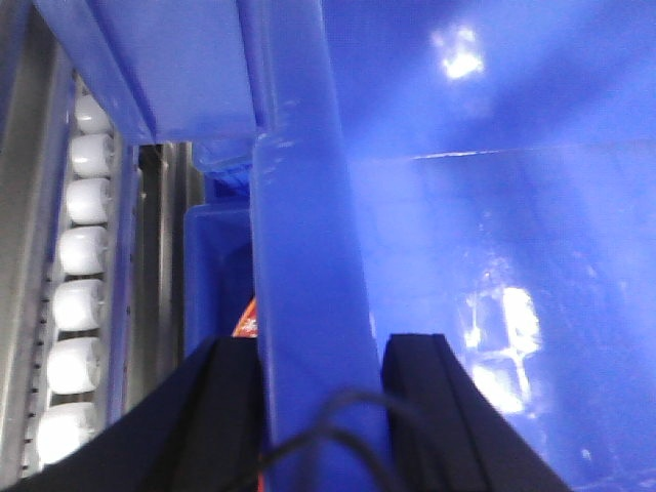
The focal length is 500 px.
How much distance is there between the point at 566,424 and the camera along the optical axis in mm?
268

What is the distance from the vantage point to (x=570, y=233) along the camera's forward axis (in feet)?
0.997

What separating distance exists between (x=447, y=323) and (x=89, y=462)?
0.236 meters

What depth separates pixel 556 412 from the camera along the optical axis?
27.0cm

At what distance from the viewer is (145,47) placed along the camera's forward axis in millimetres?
270

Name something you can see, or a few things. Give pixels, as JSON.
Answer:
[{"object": "thin dark cable", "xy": [328, 415]}]

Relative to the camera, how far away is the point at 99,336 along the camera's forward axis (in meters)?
0.345

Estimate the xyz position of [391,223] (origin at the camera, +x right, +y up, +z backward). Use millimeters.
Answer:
(46, 0, -302)

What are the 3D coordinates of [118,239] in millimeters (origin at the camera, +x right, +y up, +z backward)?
(-140, -11, -364)

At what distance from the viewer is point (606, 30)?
23.7 cm

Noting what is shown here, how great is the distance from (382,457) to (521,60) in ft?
0.726

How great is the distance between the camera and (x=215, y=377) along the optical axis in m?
0.094

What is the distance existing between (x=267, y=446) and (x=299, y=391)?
1.1 cm

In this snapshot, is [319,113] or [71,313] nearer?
[319,113]

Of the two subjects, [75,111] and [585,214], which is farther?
[75,111]

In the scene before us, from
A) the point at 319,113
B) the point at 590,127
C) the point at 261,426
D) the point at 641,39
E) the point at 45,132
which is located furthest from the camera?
the point at 45,132

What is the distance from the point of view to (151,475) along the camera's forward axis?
0.066 meters

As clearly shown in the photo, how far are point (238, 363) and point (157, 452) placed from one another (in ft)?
0.093
